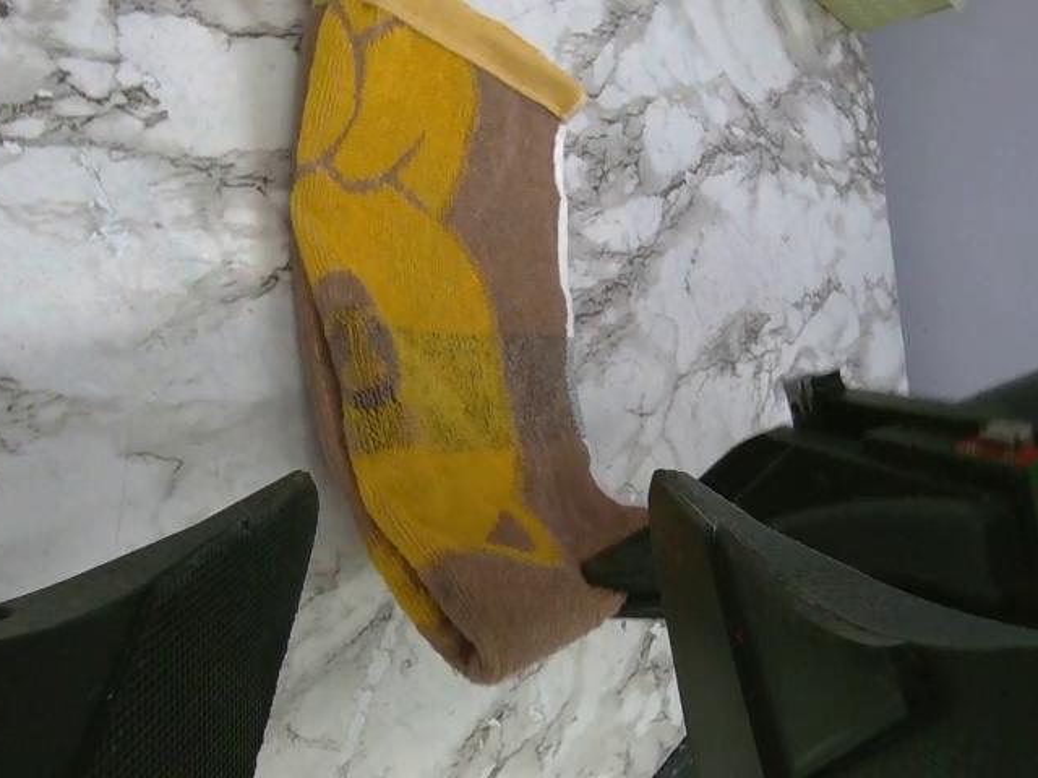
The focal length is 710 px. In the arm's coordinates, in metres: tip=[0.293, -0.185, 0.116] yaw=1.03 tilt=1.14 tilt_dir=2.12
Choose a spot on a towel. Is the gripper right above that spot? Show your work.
Towel: at (430, 300)
Spot straight below the gripper: (251, 472)
Error right in the picture: about 0.058 m
Error up in the picture: about 0.061 m
Picture right, in the arm's axes = (cos(yaw), sin(yaw)) = (cos(1.03), sin(1.03)) = (0.515, 0.857)
Picture up, in the arm's axes = (-sin(yaw), cos(yaw)) = (-0.857, 0.515)
Move = error right * picture right + error up * picture up = 0.058 * (0.515, 0.857) + 0.061 * (-0.857, 0.515) = (-0.022, 0.081) m
Target = tip + move = (0.293, -0.185) + (-0.022, 0.081) = (0.271, -0.104) m
Length of the move = sqrt((-0.022)^2 + 0.081^2) = 0.084 m
Lined up (within 0.02 m)? 0.084 >= 0.02, so no
